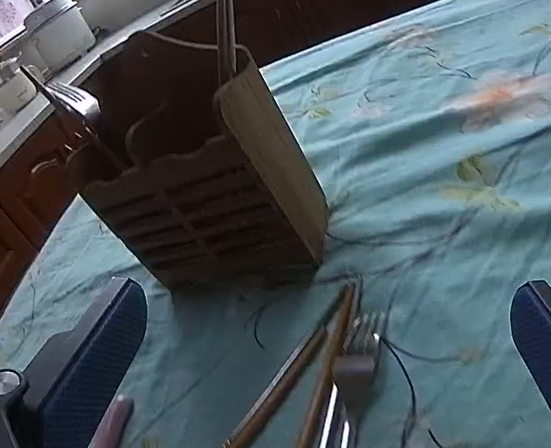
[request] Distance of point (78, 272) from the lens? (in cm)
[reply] ~48.9 centimeters
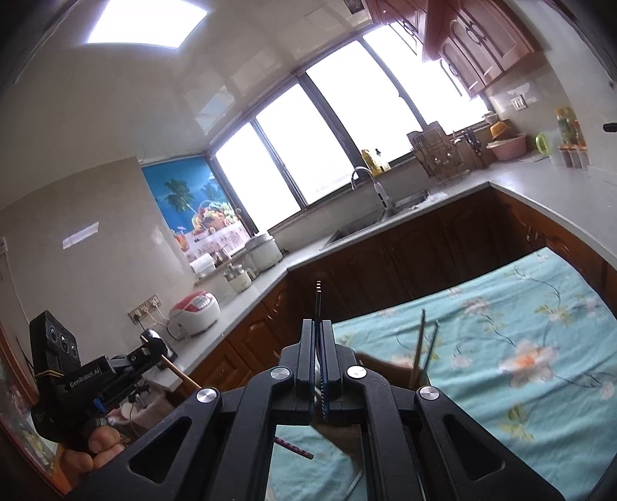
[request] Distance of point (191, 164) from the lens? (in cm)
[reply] ~205.9 centimeters
